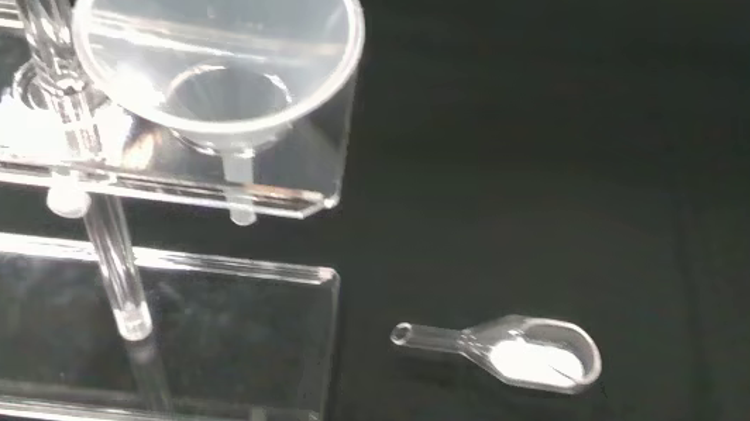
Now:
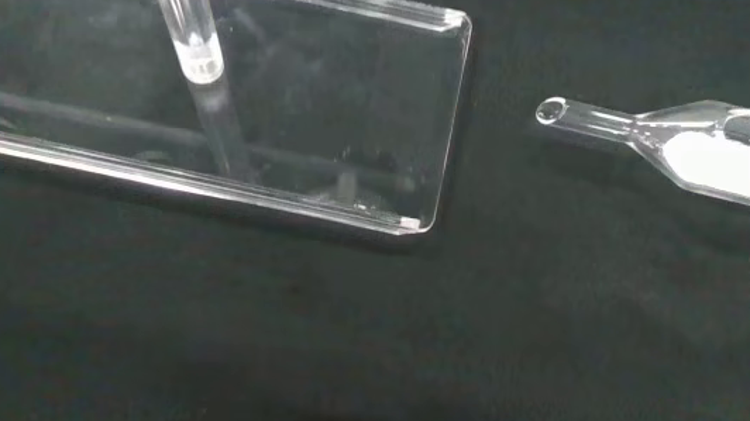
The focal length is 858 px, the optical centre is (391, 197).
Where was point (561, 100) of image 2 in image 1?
[408, 325]
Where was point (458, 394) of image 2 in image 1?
out of view
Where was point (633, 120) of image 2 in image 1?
[462, 335]
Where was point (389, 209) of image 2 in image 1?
out of view
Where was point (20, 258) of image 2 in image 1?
out of view
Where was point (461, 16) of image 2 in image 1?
[331, 271]
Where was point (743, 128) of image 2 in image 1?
[542, 334]
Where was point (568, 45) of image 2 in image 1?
[413, 286]
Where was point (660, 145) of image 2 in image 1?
[486, 352]
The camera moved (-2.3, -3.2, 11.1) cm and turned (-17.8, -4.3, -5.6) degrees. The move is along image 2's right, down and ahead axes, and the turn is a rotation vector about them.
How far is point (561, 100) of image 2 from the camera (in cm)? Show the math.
Same point in image 1: (408, 325)
Lens distortion: small
With the camera's turn undone = (408, 325) rotated by (17.8, 4.3, 5.6) degrees = (474, 61)
Shift in x = 474 - 561 = -87 px
Pixels from centre = 474 - 391 = 83 px
Depth = (focal length * move right - pixels from centre * move ahead) / shift = (858 * (-2.3) - 83 * 11.1) / (-87) = (-1973.4 - 921.3) / (-87) = -2894.7 / (-87) = 33.3 cm
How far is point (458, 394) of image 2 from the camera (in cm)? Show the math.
Same point in image 1: out of view, so can't triangulate
Depth: about 30.4 cm
